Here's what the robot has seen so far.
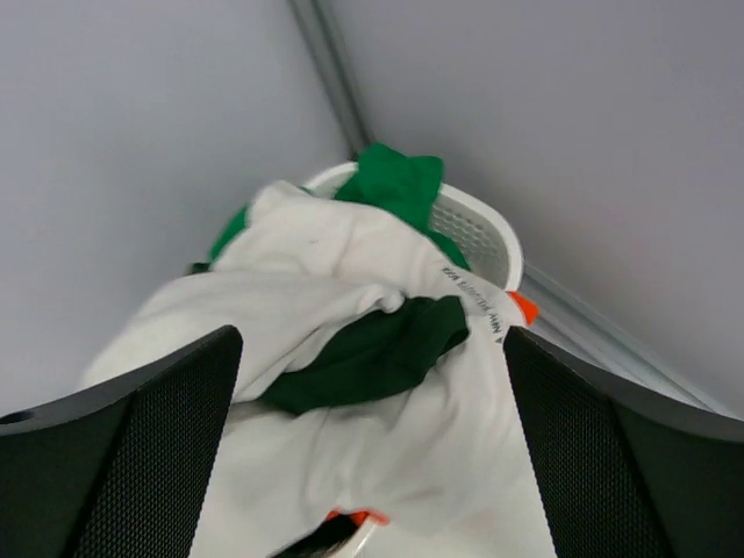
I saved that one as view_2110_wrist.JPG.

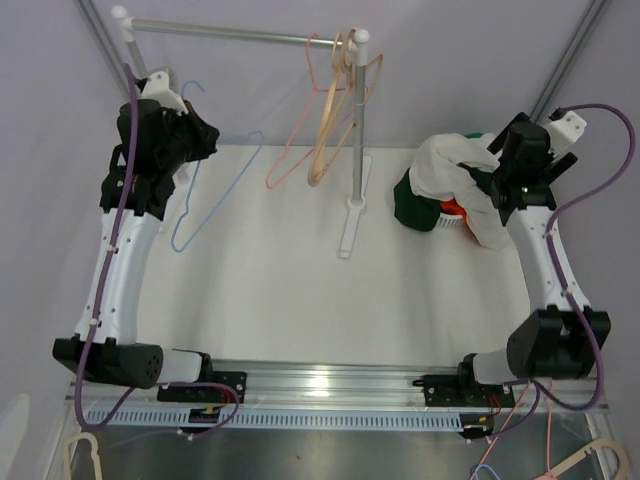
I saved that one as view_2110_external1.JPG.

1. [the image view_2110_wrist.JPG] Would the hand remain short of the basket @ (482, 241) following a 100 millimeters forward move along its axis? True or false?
true
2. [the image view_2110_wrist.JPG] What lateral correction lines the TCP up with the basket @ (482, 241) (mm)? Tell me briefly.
About 104 millimeters right.
